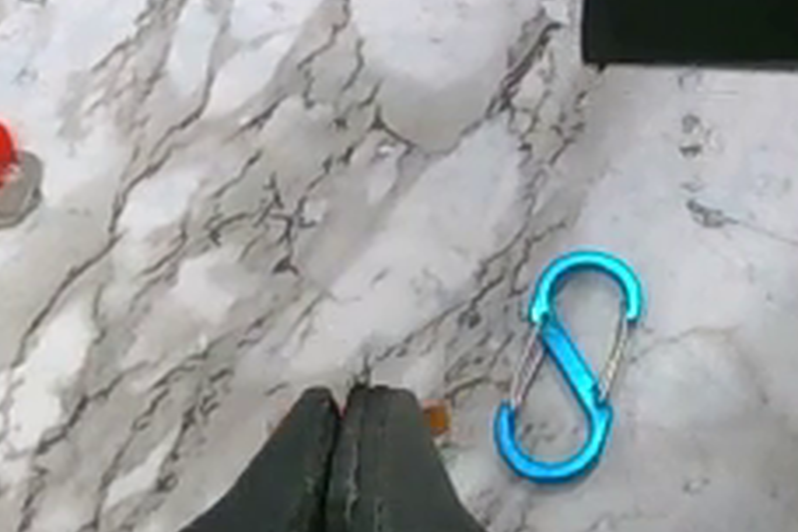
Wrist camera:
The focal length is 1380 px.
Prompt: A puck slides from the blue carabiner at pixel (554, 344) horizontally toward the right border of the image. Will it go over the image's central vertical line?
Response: no

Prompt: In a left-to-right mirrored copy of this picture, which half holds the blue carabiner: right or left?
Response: left

